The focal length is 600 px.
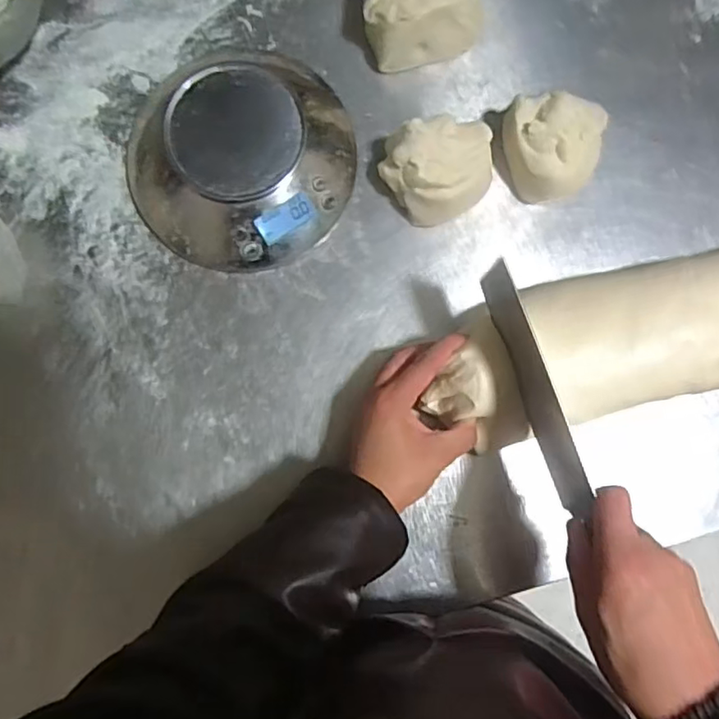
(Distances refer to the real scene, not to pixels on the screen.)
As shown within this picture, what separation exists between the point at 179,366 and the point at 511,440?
0.283 m

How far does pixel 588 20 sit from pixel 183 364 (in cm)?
47.8

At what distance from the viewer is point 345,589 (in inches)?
15.84

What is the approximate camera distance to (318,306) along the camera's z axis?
1.717 feet

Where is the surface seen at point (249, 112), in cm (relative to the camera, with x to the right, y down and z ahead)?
(-8.8, -19.6, 47.7)

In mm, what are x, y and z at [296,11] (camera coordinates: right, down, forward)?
(-56, -312, 539)

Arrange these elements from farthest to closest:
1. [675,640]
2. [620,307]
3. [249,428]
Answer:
[249,428] > [620,307] > [675,640]

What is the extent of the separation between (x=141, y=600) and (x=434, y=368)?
1.011 feet

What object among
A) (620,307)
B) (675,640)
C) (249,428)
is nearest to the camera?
(675,640)

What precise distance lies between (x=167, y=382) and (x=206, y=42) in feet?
0.994

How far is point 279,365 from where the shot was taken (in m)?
0.517

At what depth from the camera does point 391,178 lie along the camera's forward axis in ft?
1.645

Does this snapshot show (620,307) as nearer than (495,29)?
Yes

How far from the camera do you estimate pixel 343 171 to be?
515 millimetres

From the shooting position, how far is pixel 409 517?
0.508m

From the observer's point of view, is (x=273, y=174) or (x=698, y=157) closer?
(x=273, y=174)

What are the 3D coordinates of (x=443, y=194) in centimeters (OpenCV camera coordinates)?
(6.8, -13.4, 48.9)

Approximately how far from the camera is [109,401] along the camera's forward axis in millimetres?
506

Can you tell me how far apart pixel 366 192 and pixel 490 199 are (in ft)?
0.362

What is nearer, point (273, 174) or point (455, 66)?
point (273, 174)

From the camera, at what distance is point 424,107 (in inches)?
21.34

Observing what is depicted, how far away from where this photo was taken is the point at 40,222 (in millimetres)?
519

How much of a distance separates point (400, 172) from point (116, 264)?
254mm
